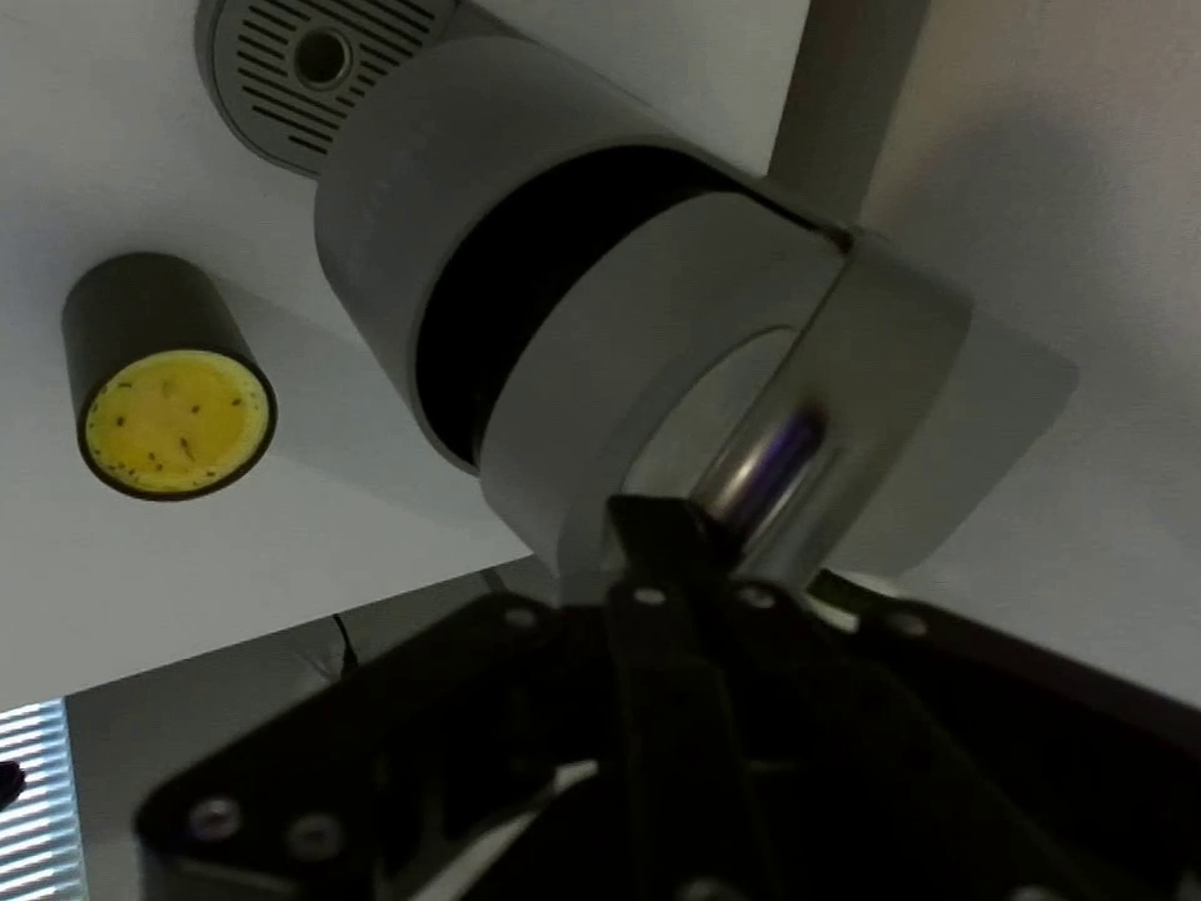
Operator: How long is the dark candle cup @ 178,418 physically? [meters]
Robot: 0.131 meters
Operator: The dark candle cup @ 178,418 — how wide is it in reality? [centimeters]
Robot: 8.4 centimeters
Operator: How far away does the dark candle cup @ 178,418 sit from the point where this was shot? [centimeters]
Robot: 44.1 centimeters
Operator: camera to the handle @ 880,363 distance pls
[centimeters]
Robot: 19.1 centimeters
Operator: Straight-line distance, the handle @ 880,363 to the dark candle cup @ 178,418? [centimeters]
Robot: 34.0 centimeters
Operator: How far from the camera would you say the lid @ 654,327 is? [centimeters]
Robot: 21.0 centimeters
